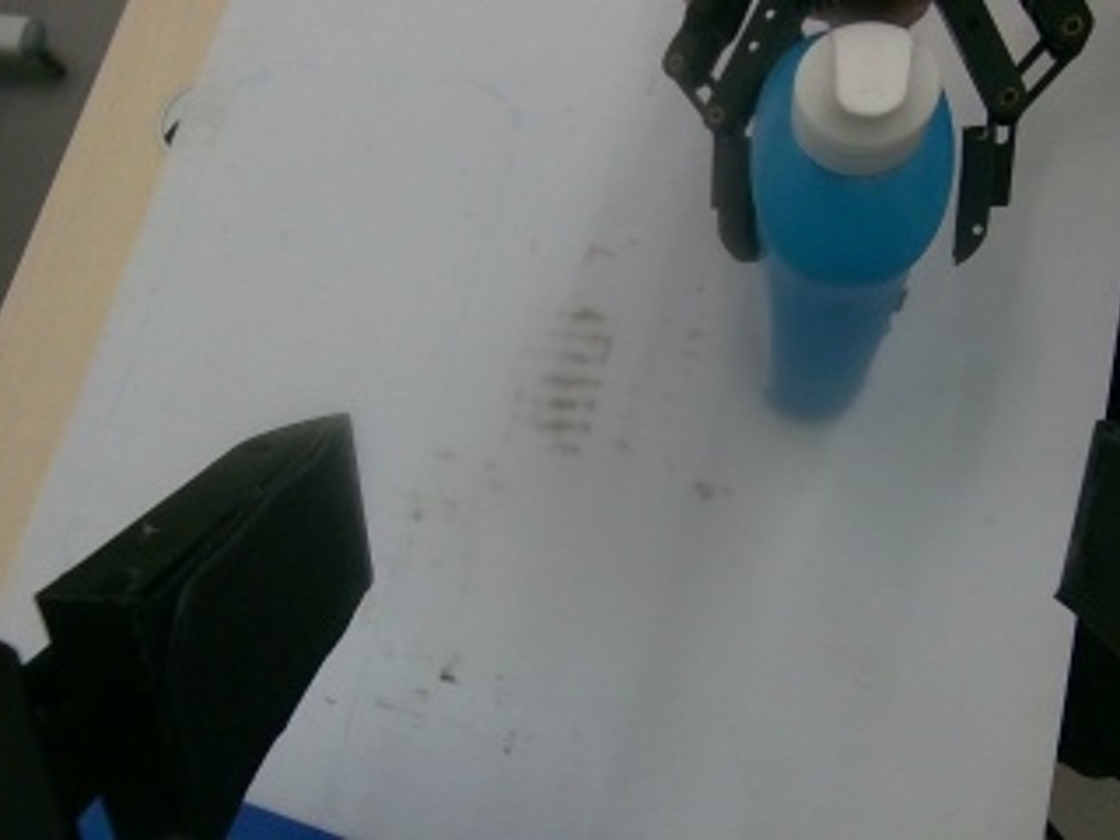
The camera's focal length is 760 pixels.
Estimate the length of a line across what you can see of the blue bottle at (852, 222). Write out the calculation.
Physical span: about 4.7 cm
Endpoints: (757, 222), (939, 222)
Apparent span = 939 - 757 = 182 px
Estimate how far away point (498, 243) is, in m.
0.387
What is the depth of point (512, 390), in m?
0.369
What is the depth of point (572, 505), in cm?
35.3
